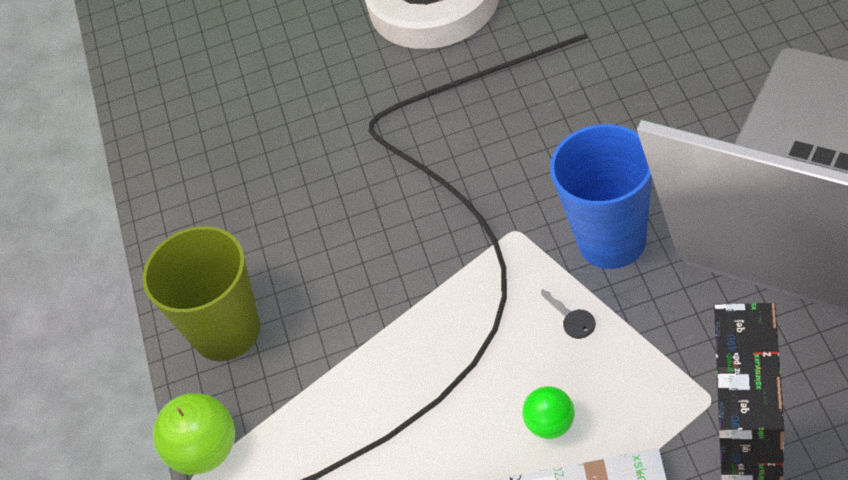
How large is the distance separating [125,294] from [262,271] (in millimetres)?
1160

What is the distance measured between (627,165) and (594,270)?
91 millimetres

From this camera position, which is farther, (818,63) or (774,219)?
(818,63)

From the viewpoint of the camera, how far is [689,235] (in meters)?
1.128

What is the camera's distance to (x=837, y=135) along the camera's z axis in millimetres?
1223

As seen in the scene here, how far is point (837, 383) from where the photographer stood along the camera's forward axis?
110.0cm

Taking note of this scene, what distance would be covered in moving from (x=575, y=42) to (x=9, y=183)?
1.489 m

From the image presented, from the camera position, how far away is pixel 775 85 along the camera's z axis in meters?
1.267

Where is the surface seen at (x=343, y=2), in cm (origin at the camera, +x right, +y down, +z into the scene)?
(-7.9, -23.3, 144.5)

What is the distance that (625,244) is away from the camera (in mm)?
1169

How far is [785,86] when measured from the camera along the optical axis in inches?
49.76

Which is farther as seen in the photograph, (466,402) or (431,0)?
(431,0)

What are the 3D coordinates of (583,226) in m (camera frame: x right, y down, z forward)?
(0.125, -0.011, 1.151)

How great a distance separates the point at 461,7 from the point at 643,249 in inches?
12.20

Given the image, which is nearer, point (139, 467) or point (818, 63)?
point (818, 63)

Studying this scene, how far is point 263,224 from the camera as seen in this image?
1.295 meters

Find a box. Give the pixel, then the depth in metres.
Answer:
[749, 392], 0.915 metres

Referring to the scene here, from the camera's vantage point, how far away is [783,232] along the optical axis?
3.431 ft

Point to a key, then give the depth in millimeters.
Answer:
[573,318], 1172 millimeters
